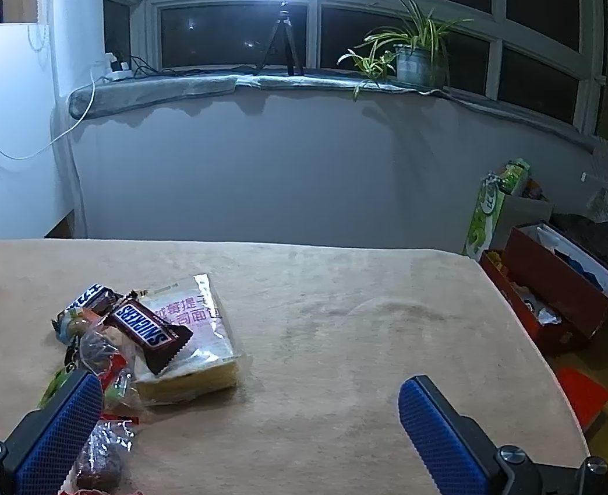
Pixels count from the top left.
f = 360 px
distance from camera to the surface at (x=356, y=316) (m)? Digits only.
0.358
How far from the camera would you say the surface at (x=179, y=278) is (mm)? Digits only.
389
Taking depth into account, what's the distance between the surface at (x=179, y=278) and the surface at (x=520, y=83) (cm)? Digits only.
189.6
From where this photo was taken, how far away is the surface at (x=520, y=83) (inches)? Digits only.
57.7
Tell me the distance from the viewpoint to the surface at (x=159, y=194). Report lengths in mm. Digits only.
844
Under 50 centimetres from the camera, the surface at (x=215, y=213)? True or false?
false
